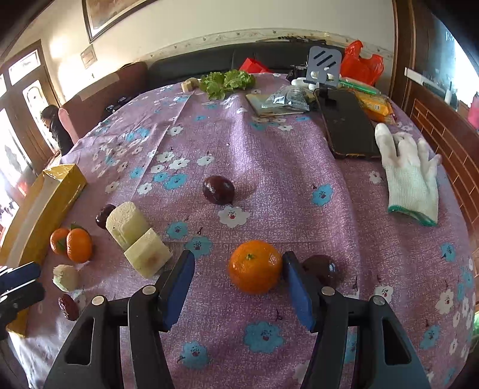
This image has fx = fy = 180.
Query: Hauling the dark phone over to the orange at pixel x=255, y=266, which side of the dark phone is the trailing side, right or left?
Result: Right.
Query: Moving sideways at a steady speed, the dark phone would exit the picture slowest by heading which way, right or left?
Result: Left.
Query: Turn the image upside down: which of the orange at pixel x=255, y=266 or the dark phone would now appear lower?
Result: The dark phone.
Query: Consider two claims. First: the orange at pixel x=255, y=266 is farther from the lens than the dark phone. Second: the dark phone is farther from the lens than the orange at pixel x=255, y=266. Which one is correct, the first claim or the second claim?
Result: The second claim.
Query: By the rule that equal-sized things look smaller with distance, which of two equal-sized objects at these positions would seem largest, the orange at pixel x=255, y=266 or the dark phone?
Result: The orange.
